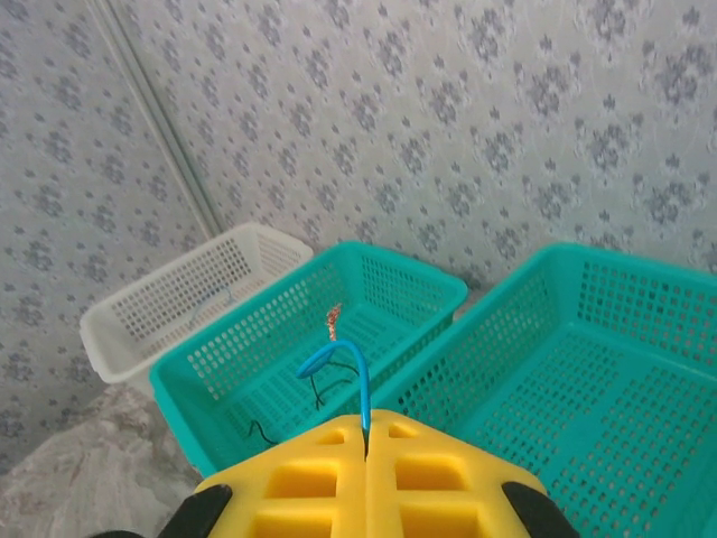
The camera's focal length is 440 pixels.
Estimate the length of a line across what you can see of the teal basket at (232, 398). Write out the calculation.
Real span ≈ 35.7 cm
Opposite edges: (176, 436), (437, 270)
Span in the image = √((437 − 176)² + (436 − 270)²) = 309 px
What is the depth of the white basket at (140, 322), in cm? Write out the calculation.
Real span ≈ 37.4 cm
Opposite edges: (97, 372), (265, 227)
Span in the image = √((265 − 97)² + (372 − 227)²) = 222 px
Distance = focal length × real span ÷ span in the image = 440 × 37.4 ÷ 222 = 74.1 cm
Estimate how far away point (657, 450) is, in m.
0.409
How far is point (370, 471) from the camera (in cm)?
6.7
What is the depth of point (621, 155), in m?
0.456
